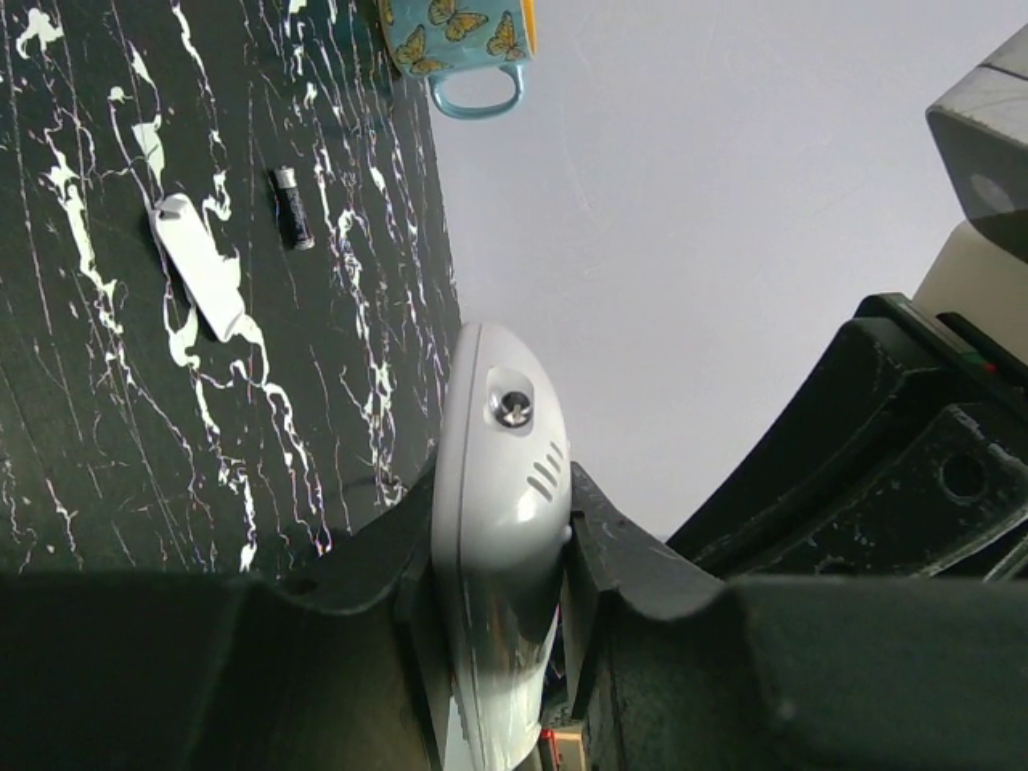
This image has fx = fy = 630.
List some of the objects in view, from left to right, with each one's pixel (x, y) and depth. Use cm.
black battery: [297, 227], 33.4 cm
blue butterfly mug: [429, 40], 49.5 cm

